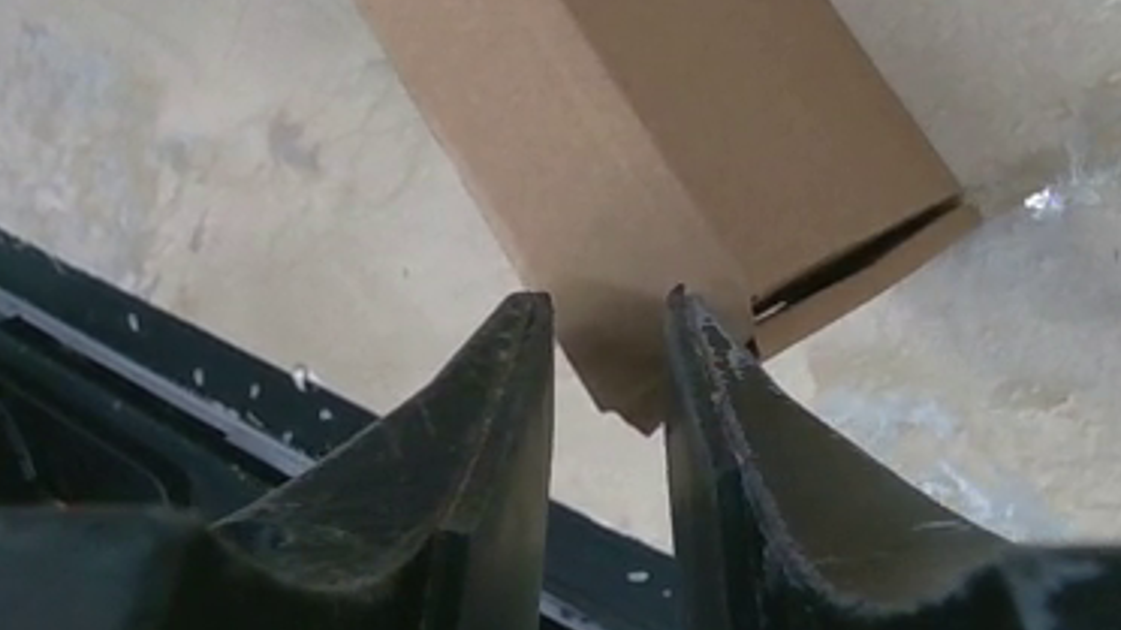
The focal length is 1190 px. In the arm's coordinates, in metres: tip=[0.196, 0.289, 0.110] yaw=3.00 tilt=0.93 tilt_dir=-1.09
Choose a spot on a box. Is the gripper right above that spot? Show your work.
Box: pixel (661, 113)
Going straight down, the gripper lands at: (695, 285)
Error right in the picture ≈ -0.010 m
Error up in the picture ≈ 0.023 m
Picture right, in the arm's axes = (cos(yaw), sin(yaw)) = (cos(3.00), sin(3.00)) = (-0.990, 0.141)
Picture up, in the arm's axes = (-sin(yaw), cos(yaw)) = (-0.141, -0.990)
Move = error right × picture right + error up × picture up = -0.010 × (-0.990, 0.141) + 0.023 × (-0.141, -0.990) = (0.007, -0.024) m
Goal = tip + move = (0.196, 0.289) + (0.007, -0.024) = (0.203, 0.265) m
Length of the move = √(0.007² + (-0.024)²) = 0.025 m
Lined up (within 0.02 m)? 0.025 ≥ 0.02, so no
